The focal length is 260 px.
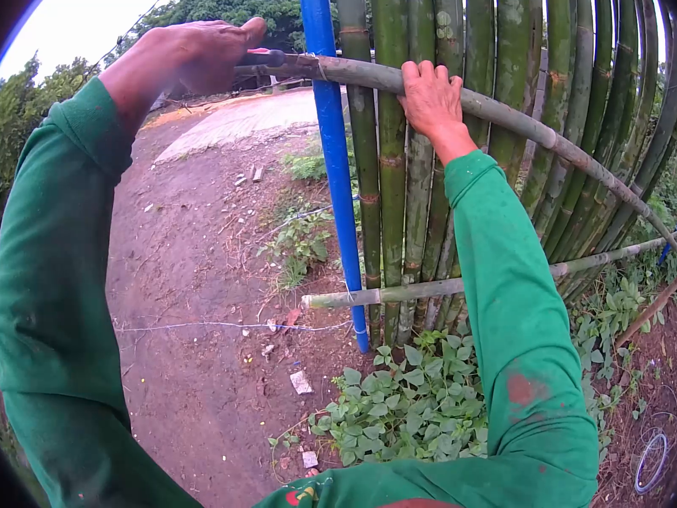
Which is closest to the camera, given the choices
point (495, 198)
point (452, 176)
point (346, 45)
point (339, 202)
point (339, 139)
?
point (495, 198)

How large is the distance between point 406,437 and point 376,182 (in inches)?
36.62

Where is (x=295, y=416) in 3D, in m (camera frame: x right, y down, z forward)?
(-0.226, 0.827, 1.137)

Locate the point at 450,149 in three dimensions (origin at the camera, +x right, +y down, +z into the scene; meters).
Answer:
(0.140, -0.132, 0.288)

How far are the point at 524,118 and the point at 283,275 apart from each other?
1538 millimetres

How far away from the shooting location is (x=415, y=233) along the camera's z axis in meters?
0.649

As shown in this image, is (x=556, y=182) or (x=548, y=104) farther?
(x=556, y=182)

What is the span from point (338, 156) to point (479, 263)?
33.7 centimetres

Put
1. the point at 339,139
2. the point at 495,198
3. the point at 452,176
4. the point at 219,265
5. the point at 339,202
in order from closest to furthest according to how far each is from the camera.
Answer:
the point at 495,198, the point at 452,176, the point at 339,139, the point at 339,202, the point at 219,265

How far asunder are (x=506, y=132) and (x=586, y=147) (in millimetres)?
318

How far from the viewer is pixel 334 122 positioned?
1.370ft

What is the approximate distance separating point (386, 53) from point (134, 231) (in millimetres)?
2854

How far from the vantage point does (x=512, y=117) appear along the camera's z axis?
1.051 feet

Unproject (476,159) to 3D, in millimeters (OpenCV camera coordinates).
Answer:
(158, -109, 256)

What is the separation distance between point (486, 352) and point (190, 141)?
14.806ft

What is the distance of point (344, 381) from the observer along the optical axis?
1.085 metres

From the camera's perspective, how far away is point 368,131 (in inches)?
16.96

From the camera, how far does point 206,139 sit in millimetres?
3394

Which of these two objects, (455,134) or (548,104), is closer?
(455,134)

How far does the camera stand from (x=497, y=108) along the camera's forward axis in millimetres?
318

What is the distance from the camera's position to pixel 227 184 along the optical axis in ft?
7.996

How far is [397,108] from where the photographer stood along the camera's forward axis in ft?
1.294
